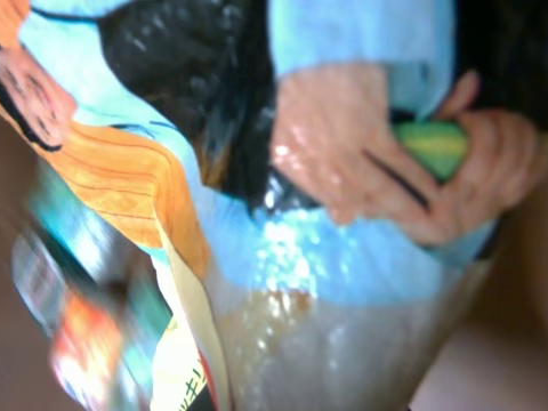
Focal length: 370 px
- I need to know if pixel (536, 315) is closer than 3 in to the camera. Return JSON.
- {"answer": false}
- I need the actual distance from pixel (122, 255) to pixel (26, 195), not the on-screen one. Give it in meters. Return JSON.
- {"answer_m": 0.156}
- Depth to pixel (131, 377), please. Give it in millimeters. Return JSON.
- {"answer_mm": 238}
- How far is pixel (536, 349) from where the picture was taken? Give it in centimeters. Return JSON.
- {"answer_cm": 15.9}
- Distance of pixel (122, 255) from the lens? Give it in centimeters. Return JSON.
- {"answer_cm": 25.5}
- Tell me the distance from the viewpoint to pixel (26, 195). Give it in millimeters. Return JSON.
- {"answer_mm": 341}
